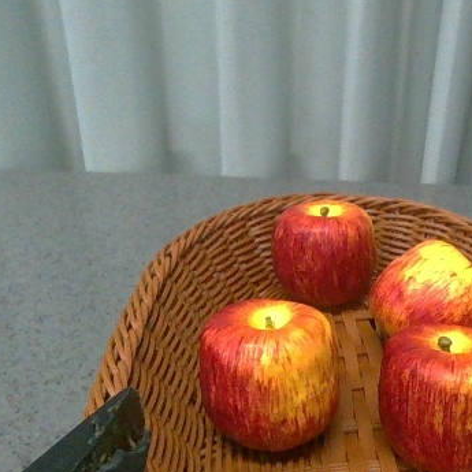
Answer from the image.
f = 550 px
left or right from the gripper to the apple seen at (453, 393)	right
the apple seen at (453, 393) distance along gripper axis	9.3 centimetres
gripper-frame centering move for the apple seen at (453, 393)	4.8 centimetres to the right, then 8.7 centimetres down
